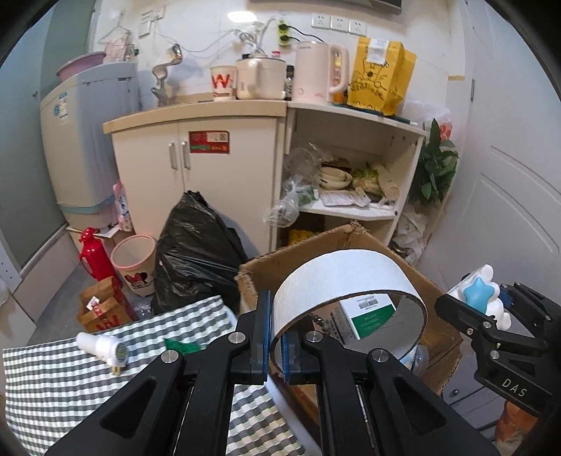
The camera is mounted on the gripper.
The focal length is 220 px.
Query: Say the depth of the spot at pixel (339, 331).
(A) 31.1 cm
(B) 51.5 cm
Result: (A)
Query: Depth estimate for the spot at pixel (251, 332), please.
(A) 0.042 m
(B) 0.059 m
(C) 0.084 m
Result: (C)
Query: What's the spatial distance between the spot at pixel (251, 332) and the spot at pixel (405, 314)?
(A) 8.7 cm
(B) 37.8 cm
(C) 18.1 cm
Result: (A)
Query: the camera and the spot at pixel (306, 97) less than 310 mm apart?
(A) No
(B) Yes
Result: (A)
